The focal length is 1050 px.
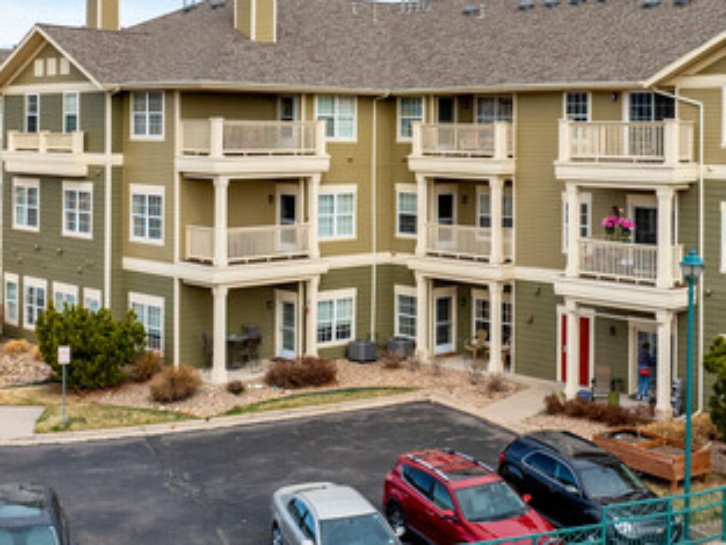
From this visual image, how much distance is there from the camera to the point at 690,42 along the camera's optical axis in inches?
1127

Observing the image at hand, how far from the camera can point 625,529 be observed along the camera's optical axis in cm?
1747

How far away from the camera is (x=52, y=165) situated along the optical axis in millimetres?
34040

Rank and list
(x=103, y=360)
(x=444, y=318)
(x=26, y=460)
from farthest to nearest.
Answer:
1. (x=444, y=318)
2. (x=103, y=360)
3. (x=26, y=460)

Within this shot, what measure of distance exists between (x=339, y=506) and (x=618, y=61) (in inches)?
690

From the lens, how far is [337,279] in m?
34.0

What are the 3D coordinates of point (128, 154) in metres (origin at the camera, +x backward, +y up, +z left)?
(-32.82, 3.71, 7.33)

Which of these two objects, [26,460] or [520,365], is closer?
[26,460]

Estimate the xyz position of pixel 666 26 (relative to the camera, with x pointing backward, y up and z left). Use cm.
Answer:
(-3019, 720, -890)

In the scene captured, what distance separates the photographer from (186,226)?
103ft

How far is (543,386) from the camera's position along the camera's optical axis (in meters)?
31.0

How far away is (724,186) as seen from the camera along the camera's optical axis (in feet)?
88.7

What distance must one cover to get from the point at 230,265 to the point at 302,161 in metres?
3.90

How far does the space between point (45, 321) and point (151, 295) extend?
3.56m

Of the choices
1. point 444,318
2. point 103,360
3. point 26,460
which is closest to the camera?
point 26,460

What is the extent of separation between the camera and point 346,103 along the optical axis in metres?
34.0

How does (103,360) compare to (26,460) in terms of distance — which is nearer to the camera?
(26,460)

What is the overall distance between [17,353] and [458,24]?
1870 centimetres

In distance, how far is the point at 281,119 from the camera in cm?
3312

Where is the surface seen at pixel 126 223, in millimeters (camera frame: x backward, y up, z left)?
(-33103, 1548, 7428)

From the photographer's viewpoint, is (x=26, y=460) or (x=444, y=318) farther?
(x=444, y=318)

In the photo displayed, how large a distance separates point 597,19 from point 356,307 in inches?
473

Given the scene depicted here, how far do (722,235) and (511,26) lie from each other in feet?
37.4
